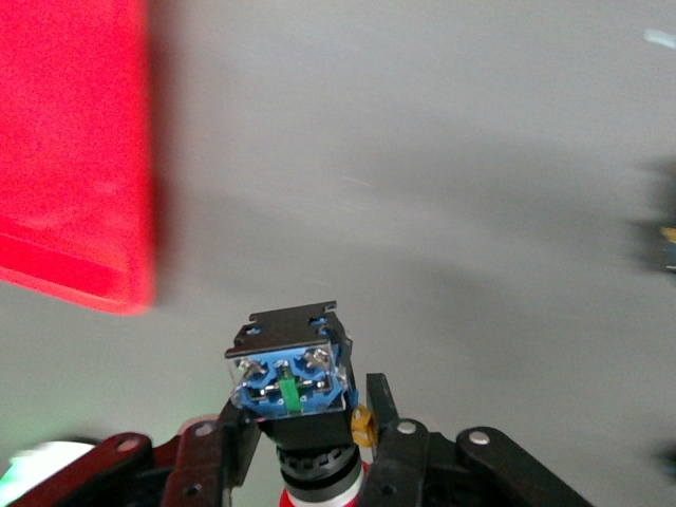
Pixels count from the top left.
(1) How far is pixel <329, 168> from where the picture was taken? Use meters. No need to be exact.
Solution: 0.27 meters
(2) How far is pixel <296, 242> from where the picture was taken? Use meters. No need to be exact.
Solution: 0.30 meters
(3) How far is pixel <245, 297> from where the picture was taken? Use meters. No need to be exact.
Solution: 0.34 meters
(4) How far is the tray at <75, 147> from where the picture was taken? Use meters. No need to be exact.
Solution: 0.30 meters
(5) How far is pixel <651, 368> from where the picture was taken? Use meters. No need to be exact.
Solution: 0.29 meters
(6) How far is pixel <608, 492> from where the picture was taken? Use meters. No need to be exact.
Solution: 0.36 meters
